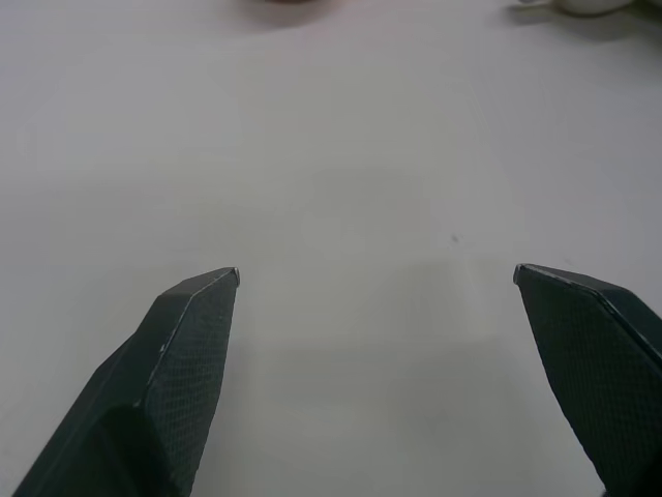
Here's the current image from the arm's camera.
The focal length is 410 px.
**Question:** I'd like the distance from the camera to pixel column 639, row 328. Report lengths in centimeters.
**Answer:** 6.3 cm

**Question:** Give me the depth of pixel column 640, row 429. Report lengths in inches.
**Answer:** 2.4 in

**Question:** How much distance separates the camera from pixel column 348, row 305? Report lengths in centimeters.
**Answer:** 12.1 cm

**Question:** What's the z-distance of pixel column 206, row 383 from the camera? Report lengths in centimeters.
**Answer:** 7.6 cm

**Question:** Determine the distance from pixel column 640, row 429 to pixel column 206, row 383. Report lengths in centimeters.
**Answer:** 7.2 cm

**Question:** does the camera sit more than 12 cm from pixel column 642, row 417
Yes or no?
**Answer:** no

